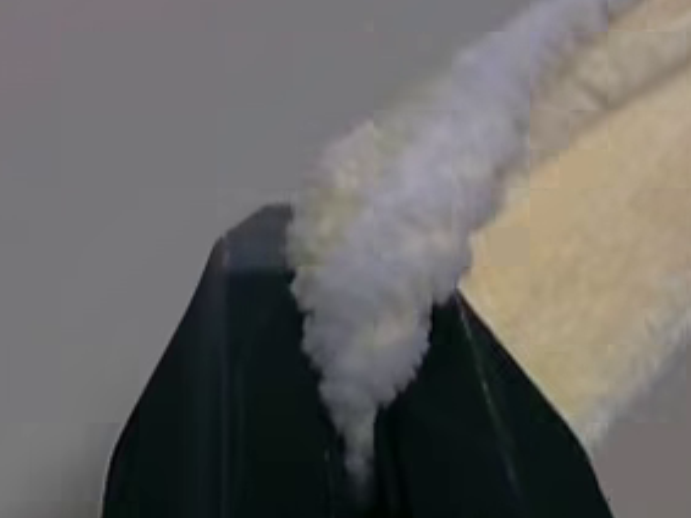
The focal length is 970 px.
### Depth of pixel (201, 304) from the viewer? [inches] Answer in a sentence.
The depth of pixel (201, 304) is 2.8 in.

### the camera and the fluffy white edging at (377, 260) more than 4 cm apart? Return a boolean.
True

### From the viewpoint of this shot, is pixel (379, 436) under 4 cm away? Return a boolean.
False

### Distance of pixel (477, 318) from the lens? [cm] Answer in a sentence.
From where the picture was taken, pixel (477, 318) is about 7.3 cm away.

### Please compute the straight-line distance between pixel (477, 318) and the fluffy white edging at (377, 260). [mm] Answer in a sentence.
Pixel (477, 318) and the fluffy white edging at (377, 260) are 8 mm apart.

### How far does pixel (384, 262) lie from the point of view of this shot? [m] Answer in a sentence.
In camera coordinates, pixel (384, 262) has a depth of 0.072 m.

